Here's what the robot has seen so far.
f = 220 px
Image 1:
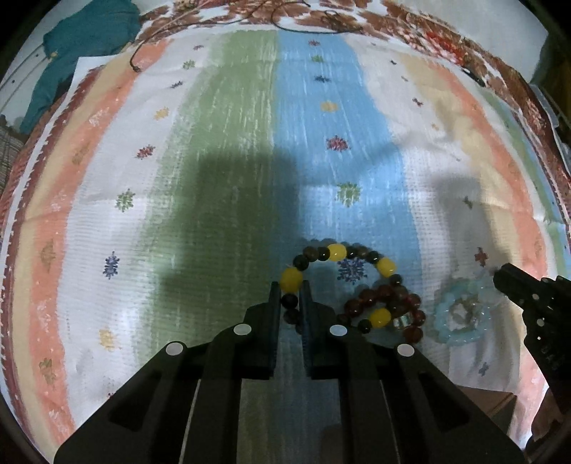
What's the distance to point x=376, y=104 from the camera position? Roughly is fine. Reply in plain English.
The range from the camera to point x=376, y=104 is 21 centimeters.
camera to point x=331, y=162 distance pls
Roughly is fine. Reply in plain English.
Relative to the camera, point x=331, y=162 sits at a depth of 18 centimeters.
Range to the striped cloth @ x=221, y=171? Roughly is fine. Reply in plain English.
The z-distance from the camera to the striped cloth @ x=221, y=171 is 17 centimeters.
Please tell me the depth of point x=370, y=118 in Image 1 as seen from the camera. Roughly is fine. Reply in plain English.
Seen from the camera, point x=370, y=118 in Image 1 lies at a depth of 20 centimeters.
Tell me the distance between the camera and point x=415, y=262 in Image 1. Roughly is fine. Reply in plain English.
Point x=415, y=262 in Image 1 is at a depth of 15 centimeters.
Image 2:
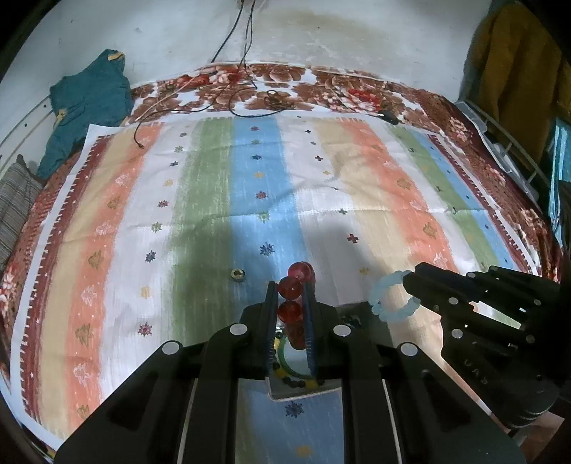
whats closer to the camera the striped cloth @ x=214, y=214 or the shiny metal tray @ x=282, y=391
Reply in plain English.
Between the striped cloth @ x=214, y=214 and the shiny metal tray @ x=282, y=391, the one that comes first in depth is the shiny metal tray.
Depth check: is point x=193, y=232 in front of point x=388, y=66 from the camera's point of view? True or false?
True
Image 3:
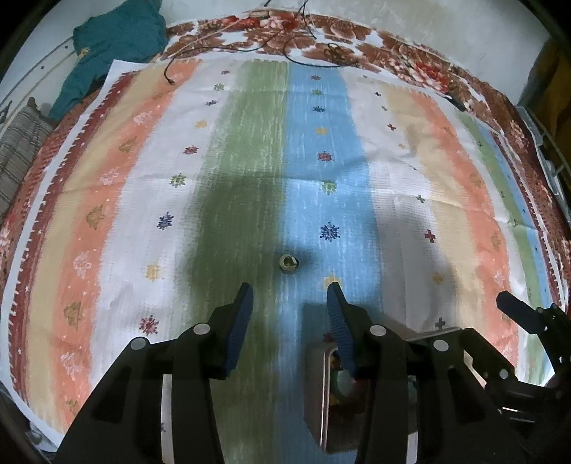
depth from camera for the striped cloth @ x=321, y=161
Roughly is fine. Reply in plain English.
From the viewpoint of this photo, the striped cloth @ x=321, y=161 is 28 centimeters away.
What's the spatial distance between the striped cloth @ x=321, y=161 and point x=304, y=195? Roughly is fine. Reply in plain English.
From the striped cloth @ x=321, y=161 to point x=304, y=195 it is 6 centimeters.
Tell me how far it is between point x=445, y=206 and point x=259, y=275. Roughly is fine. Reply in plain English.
The segment joining point x=445, y=206 and point x=259, y=275 has a length of 29 centimeters.
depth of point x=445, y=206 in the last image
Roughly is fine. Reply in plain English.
The distance from the camera to point x=445, y=206 in the last image is 28 centimeters.
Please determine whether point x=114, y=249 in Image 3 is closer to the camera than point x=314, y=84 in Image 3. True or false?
True
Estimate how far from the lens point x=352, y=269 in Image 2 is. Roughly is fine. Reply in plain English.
The camera is separated from point x=352, y=269 in Image 2 by 33 centimeters.
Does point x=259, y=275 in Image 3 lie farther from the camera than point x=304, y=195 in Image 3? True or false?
False
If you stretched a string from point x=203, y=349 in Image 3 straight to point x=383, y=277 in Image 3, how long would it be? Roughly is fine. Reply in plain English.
Straight-line distance, point x=203, y=349 in Image 3 to point x=383, y=277 in Image 3: 21 centimeters.
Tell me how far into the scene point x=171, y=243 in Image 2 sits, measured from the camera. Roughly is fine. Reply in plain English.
Relative to the camera, point x=171, y=243 in Image 2 sits at a depth of 32 centimeters.
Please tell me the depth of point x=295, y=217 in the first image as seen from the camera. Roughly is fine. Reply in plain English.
From where the picture was taken, point x=295, y=217 in the first image is about 16 centimeters away.
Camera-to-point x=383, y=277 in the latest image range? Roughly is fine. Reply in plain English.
By my estimate, point x=383, y=277 in the latest image is 23 centimeters from the camera.
